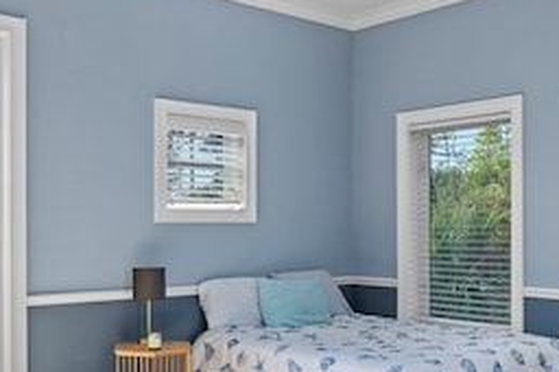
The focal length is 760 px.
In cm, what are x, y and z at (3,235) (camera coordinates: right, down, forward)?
(-158, 29, 444)

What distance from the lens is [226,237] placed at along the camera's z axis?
5399mm

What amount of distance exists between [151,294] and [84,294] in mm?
457

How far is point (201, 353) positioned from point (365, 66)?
2.67 metres

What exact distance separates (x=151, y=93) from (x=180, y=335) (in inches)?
63.5

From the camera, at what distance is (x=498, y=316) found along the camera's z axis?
17.0 ft

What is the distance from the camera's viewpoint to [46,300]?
4502 mm

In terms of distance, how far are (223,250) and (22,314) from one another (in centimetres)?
148

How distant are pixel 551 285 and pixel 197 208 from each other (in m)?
2.40

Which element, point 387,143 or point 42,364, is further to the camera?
point 387,143

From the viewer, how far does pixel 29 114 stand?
4.52 meters

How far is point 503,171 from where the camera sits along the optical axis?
523 cm

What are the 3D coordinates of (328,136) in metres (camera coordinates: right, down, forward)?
(0.40, -0.38, 6.10)

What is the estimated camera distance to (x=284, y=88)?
5843mm

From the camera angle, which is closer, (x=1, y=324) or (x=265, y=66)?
(x=1, y=324)

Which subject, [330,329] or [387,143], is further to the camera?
[387,143]

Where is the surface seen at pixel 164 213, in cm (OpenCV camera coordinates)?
(-75, 19, 509)

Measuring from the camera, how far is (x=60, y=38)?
15.4 feet

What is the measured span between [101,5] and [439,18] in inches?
93.8

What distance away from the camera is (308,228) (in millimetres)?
5908

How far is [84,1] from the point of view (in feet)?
15.8
